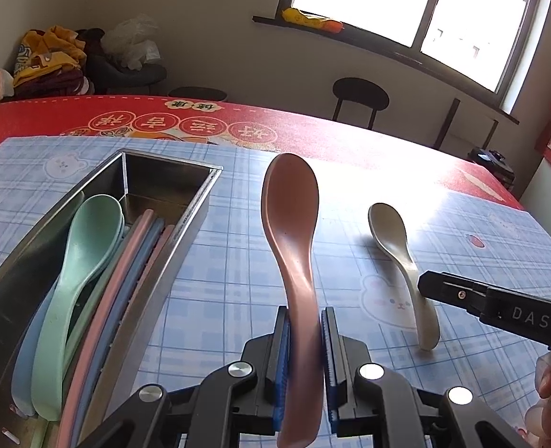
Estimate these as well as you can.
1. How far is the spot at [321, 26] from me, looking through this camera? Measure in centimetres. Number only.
97.9
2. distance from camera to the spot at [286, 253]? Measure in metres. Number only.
0.131
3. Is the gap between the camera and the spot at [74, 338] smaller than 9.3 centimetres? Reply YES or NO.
NO
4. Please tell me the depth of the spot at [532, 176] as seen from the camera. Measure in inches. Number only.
56.6
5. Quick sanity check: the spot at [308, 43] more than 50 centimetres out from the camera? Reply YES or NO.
YES
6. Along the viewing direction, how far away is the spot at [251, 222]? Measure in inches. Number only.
9.6
